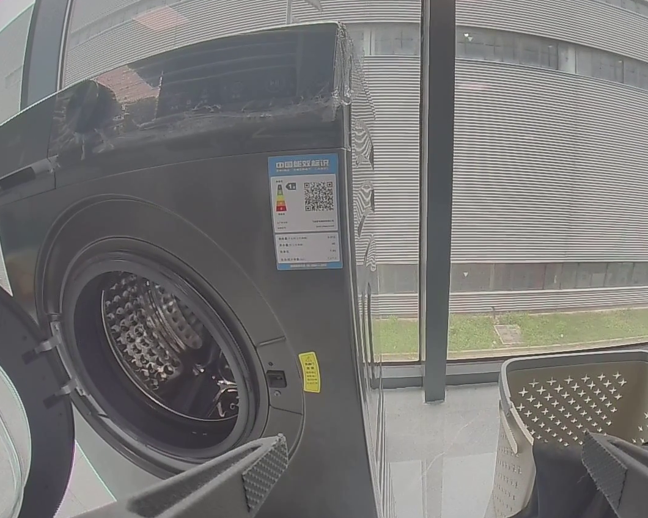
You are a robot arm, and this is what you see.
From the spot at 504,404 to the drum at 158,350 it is 23 inches.
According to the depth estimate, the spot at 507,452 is 17 inches from the camera.
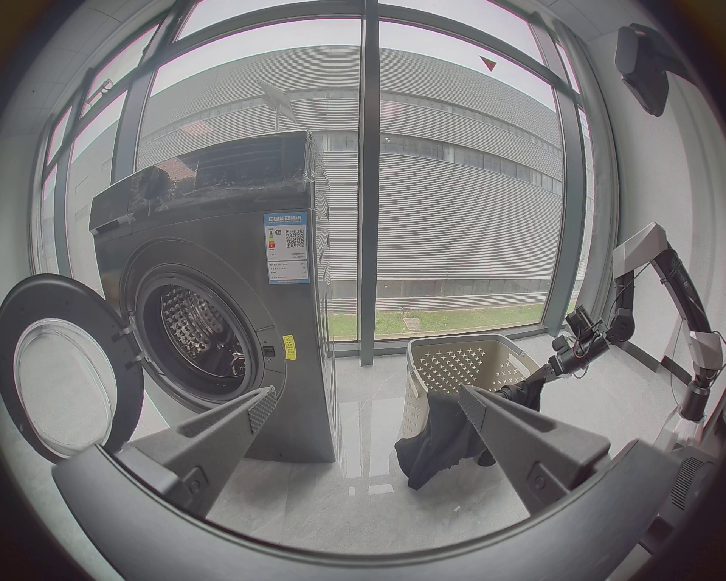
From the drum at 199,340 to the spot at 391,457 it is 27 inches.
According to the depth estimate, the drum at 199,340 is 16 inches from the camera.
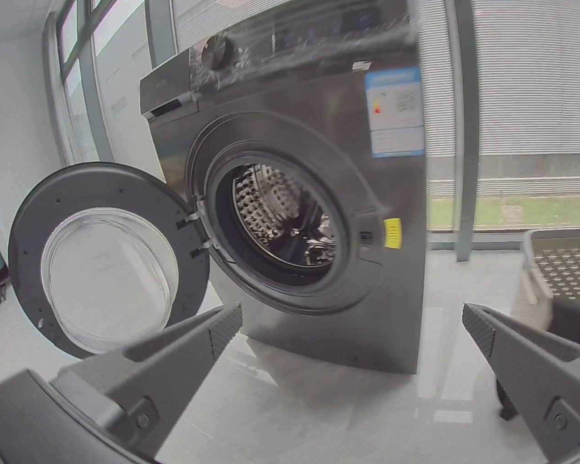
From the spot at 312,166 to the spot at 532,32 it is 37 inches.
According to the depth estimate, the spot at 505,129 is 23 inches from the camera.
